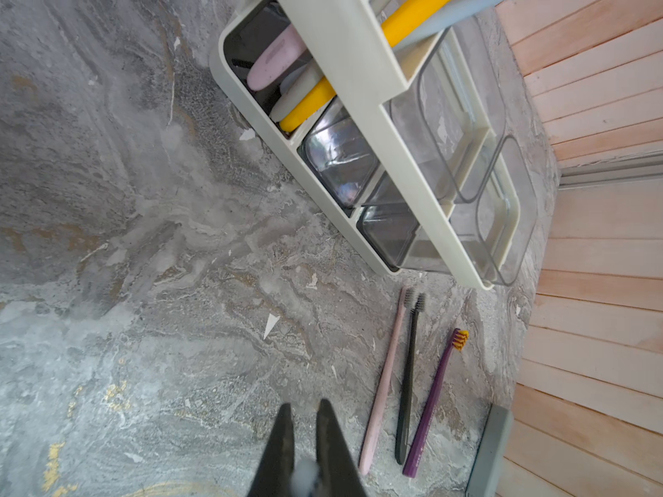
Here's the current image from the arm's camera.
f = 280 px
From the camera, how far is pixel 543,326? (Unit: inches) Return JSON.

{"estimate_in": 24.1}

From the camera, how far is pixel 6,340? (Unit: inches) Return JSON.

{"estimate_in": 4.6}

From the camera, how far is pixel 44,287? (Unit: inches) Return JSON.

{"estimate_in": 5.0}

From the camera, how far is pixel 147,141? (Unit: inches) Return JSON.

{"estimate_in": 6.0}

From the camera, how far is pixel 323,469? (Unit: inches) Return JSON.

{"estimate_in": 2.6}

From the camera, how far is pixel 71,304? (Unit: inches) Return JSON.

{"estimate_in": 5.2}

